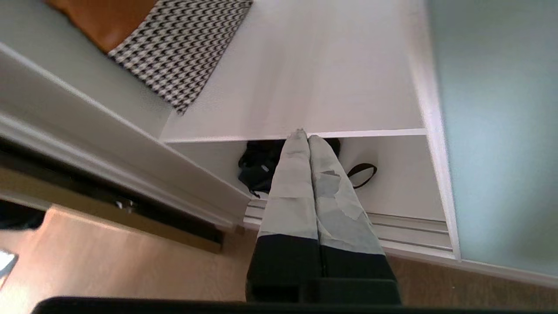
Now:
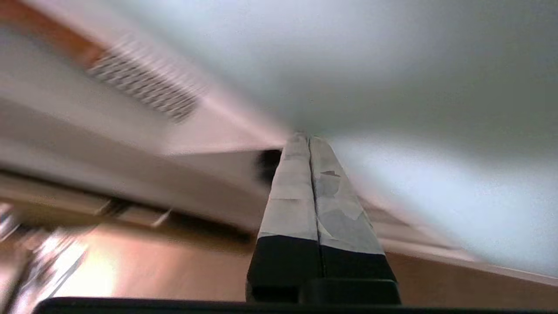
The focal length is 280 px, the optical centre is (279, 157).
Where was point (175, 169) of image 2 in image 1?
[168, 156]
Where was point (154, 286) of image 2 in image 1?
[113, 282]
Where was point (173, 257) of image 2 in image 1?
[137, 251]
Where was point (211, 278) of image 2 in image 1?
[178, 273]
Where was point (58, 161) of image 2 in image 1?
[64, 130]
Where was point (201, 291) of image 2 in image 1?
[166, 287]
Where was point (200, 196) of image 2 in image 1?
[187, 185]
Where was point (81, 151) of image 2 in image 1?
[87, 124]
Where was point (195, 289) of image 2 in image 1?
[159, 285]
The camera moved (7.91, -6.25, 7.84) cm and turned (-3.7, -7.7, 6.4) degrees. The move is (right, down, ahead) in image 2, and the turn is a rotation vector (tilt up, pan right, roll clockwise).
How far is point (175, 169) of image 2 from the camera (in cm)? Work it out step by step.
In image 1: (168, 156)
Lens distortion: small
With the camera's turn undone = (168, 156) rotated by (3.7, 7.7, -6.4) degrees = (209, 148)
Disparity in x = 209 − 175 = 34 px
Pixels from centre = 209 − 279 = -70 px
Depth = (focal length × move right − pixels from centre × move ahead) ÷ disparity = (280 × 7.91 − (-70) × 7.84) ÷ 34 = (2214.8 − (-548.8)) ÷ 34 = 2763.6 ÷ 34 = 81.3 cm
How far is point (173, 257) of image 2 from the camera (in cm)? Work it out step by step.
In image 1: (137, 251)
Lens distortion: small
With the camera's turn undone = (137, 251) rotated by (3.7, 7.7, -6.4) degrees = (193, 239)
Disparity in x = 193 − 173 = 20 px
Pixels from centre = 193 − 279 = -86 px
Depth = (focal length × move right − pixels from centre × move ahead) ÷ disparity = (280 × 7.91 − (-86) × 7.84) ÷ 20 = (2214.8 − (-674.24)) ÷ 20 = 2889.04 ÷ 20 = 144.5 cm
